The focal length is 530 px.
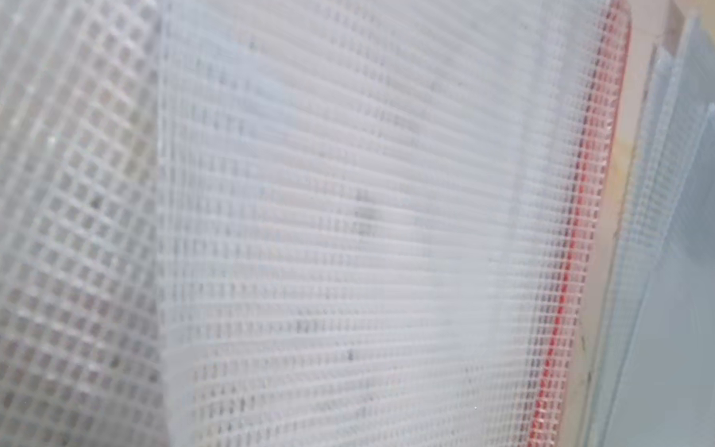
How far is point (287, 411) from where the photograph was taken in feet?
0.36

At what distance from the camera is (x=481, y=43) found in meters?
0.15

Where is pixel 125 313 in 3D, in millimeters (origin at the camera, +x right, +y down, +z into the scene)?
(-37, 13, 79)

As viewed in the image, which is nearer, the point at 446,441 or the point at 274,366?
the point at 274,366

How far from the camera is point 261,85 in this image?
9.6 cm

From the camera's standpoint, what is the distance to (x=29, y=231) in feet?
0.21

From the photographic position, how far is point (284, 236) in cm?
10.3

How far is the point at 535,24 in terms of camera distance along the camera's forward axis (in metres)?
0.17

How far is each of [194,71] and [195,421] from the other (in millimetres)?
58

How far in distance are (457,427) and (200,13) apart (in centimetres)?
12.8

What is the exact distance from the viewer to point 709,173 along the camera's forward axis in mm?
325

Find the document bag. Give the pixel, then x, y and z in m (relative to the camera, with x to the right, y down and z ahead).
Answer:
(353,296), at (-0.002, 0.015, 0.120)

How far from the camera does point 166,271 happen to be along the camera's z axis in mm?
84

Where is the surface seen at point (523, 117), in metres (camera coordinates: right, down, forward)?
(0.043, -0.027, 0.172)

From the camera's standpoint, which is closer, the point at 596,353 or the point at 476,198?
the point at 476,198

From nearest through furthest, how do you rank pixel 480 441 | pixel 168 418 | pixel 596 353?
pixel 168 418
pixel 480 441
pixel 596 353

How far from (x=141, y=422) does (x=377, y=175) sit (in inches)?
2.73

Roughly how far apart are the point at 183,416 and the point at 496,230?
10.5 cm
